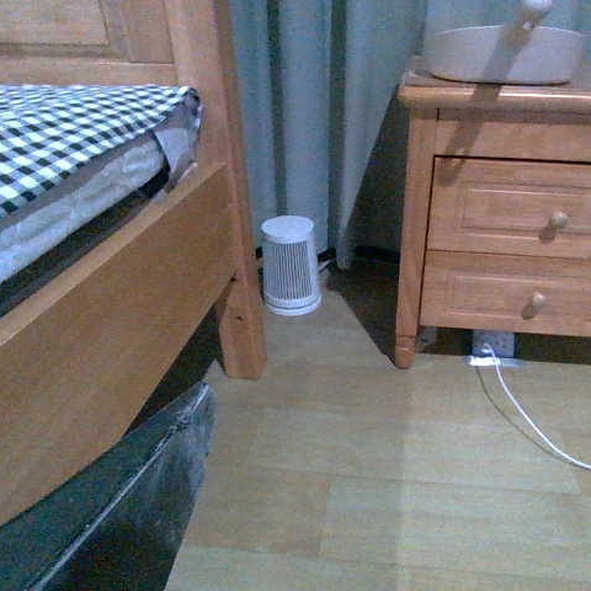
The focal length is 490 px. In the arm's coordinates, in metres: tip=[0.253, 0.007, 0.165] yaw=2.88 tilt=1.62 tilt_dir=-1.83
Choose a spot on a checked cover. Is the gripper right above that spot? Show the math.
Checked cover: at (58, 137)
Going straight down, the gripper lands: below the image
Error right in the image ≈ -0.268 m
Error up in the image ≈ 0.348 m
Image right, in the arm's axes = (cos(yaw), sin(yaw)) = (cos(2.88), sin(2.88)) = (-0.966, 0.259)
Image up, in the arm's axes = (-sin(yaw), cos(yaw)) = (-0.259, -0.966)
Move = error right × image right + error up × image up = -0.268 × (-0.966, 0.259) + 0.348 × (-0.259, -0.966) = (0.169, -0.406) m
New position = tip + move = (0.253, 0.007) + (0.169, -0.406) = (0.422, -0.399) m
Distance to move = √(0.169² + (-0.406)²) = 0.440 m
Lined up (within 0.02 m)? 0.440 ≥ 0.02, so no
